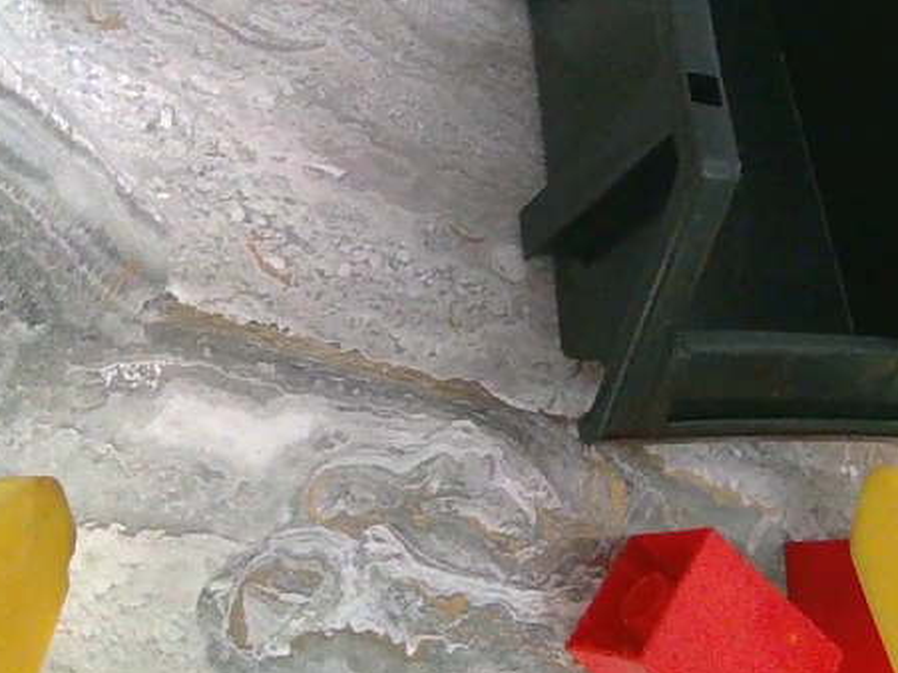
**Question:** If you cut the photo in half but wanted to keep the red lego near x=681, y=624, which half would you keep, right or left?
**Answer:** Right.

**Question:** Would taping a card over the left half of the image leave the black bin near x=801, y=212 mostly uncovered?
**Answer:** Yes.

